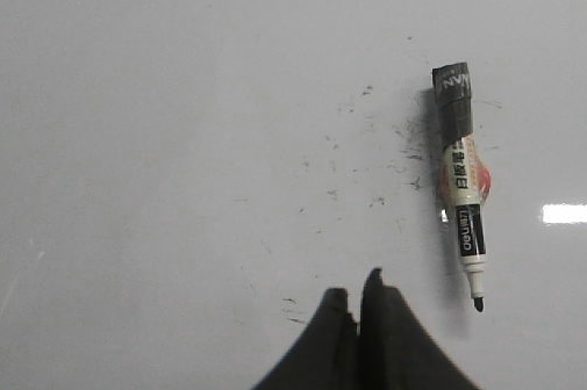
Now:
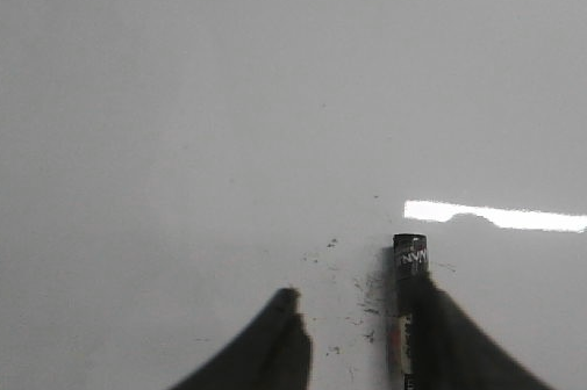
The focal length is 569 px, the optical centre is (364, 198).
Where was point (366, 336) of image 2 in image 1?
[411, 183]
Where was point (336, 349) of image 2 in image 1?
[380, 200]
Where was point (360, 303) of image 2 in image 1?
[402, 150]
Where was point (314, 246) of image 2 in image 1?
[348, 95]
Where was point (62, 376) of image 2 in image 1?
[100, 250]
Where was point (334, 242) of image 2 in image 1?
[369, 89]
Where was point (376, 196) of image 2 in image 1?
[409, 38]
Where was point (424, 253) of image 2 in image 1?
[467, 78]
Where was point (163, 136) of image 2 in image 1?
out of view
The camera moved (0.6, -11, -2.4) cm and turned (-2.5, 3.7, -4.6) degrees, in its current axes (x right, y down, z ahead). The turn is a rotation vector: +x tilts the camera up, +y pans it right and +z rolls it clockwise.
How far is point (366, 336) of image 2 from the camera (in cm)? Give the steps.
Same point in image 1: (411, 183)
Lens distortion: small
Corrected for the turn = (411, 183) rotated by (2.5, -3.7, 4.6) degrees = (376, 161)
Disparity in y = 161 - 336 = -175 px
Pixels from centre = 161 - 198 = -37 px
Depth = (focal length * move down - pixels from centre * move ahead) / disparity = (569 * (-11) - (-37) * (-2.4)) / (-175) = (-6259 - 88.8) / (-175) = -6347.8 / (-175) = 36.3 cm
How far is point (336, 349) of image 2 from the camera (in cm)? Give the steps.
Same point in image 1: (380, 200)
Lens distortion: small
Corrected for the turn = (380, 200) rotated by (2.5, -3.7, 4.6) degrees = (344, 175)
Disparity in y = 175 - 349 = -174 px
Pixels from centre = 175 - 198 = -23 px
Depth = (focal length * move down - pixels from centre * move ahead) / disparity = (569 * (-11) - (-23) * (-2.4)) / (-174) = (-6259 - 55.2) / (-174) = -6314.2 / (-174) = 36.3 cm
